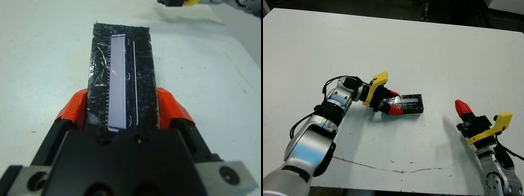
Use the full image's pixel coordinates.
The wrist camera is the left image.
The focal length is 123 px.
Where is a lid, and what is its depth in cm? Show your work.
Pixel: (122, 53)
Edges: (89, 77), (154, 77)
Size in the image = 154 - 89 = 65 px
Real size ~ 6.2 cm
Distance = focal length * real size / size in the image = 123 * 6.2 / 65 = 11.7 cm
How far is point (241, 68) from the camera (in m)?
0.184
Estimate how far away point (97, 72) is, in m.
0.116
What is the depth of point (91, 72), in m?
0.115
